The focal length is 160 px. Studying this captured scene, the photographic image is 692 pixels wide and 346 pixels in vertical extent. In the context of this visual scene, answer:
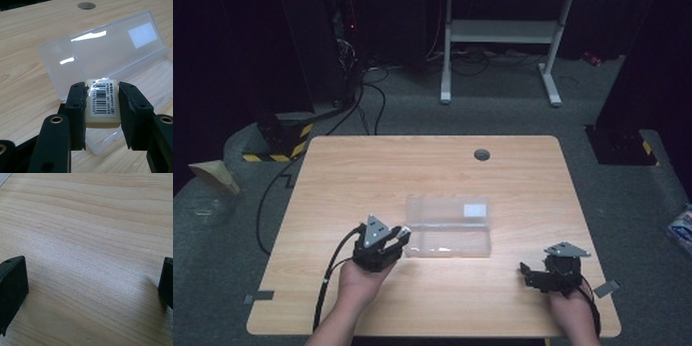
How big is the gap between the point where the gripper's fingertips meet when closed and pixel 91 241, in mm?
20

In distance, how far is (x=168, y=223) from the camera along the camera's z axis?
5.02 inches

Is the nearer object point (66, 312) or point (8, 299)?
point (8, 299)

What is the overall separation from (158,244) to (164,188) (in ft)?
0.207

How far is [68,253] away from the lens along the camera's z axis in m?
0.112

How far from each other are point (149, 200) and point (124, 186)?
2.7 centimetres

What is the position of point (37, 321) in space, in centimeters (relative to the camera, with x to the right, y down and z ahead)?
(-2.9, 3.7, 9.1)

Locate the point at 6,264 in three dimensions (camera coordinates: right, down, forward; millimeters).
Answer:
(-39, 3, 74)

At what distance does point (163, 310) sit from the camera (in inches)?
3.84

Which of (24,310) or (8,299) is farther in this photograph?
(24,310)

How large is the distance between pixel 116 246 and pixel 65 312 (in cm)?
5.9

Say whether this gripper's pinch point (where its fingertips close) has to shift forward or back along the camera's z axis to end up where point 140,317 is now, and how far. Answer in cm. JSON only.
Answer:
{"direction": "back", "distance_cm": 1.8}

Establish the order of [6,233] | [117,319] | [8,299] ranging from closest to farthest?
1. [8,299]
2. [117,319]
3. [6,233]

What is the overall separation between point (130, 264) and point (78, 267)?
0.120 feet

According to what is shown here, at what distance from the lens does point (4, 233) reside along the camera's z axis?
0.118 meters

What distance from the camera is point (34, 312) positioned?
3.69 inches

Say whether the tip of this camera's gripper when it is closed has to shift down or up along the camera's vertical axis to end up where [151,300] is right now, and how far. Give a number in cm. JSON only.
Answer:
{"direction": "down", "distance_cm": 1.9}

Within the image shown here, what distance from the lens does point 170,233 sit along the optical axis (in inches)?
4.84

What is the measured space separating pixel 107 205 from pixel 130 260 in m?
0.053

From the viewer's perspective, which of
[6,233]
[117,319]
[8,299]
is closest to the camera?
[8,299]

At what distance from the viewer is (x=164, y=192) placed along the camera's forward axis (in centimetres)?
14.3

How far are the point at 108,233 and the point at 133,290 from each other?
1.82 inches

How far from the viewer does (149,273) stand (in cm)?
10.8

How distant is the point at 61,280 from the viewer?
4.06 inches

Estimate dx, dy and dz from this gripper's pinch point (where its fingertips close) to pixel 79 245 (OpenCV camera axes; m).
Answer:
(-0.009, -0.017, 0.003)

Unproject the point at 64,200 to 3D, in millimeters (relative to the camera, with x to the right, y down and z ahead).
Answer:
(-19, -51, 135)

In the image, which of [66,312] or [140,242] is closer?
[66,312]
